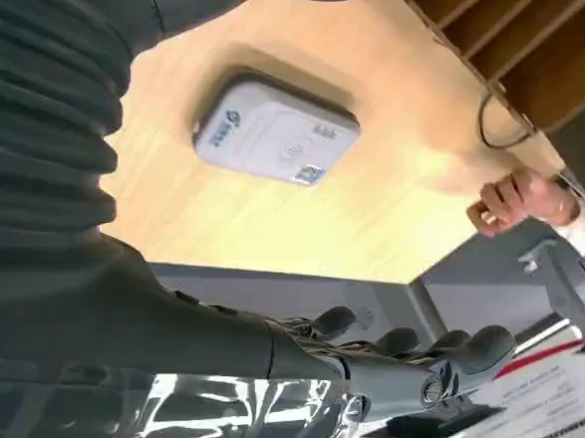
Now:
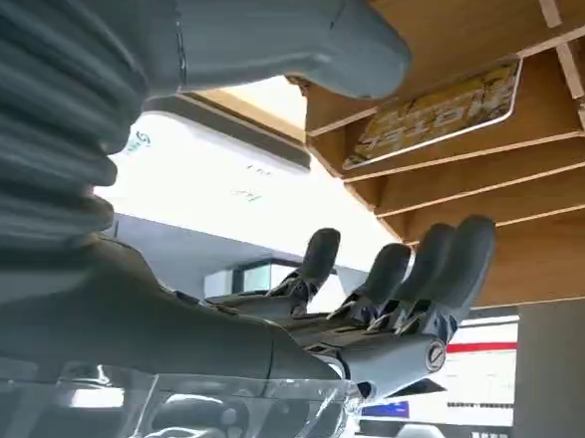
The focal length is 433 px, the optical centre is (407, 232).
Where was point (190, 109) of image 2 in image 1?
[264, 80]
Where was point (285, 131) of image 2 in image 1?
[331, 98]
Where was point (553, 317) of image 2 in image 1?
out of view
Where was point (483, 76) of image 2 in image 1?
out of view
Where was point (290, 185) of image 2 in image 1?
[346, 146]
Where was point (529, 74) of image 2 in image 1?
out of view
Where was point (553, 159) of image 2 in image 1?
out of view
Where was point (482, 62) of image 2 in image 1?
out of view
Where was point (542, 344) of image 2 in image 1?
out of view
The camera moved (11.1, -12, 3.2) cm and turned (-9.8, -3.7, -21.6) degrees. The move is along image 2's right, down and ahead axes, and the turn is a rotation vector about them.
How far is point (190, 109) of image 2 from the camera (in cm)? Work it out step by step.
Same point in image 1: (264, 80)
Lens distortion: small
Without the rotation = (264, 80) rotated by (9.8, 3.7, 21.6) degrees = (367, -46)
Disparity in x = 367 - 190 = 177 px
Pixels from centre = 367 - 407 = -40 px
Depth = (focal length * move right - pixels from centre * move ahead) / disparity = (433 * 11.1 - (-40) * 3.2) / 177 = (4806.3 - (-128)) / 177 = 4934.3 / 177 = 27.9 cm
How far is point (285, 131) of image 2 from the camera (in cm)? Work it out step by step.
Same point in image 1: (331, 98)
Lens distortion: small
Without the rotation = (331, 98) rotated by (9.8, 3.7, 21.6) degrees = (427, -1)
Disparity in x = 427 - 285 = 142 px
Pixels from centre = 427 - 407 = 20 px
Depth = (focal length * move right - pixels from centre * move ahead) / disparity = (433 * 11.1 - 20 * 3.2) / 142 = (4806.3 - 64) / 142 = 4742.3 / 142 = 33.4 cm
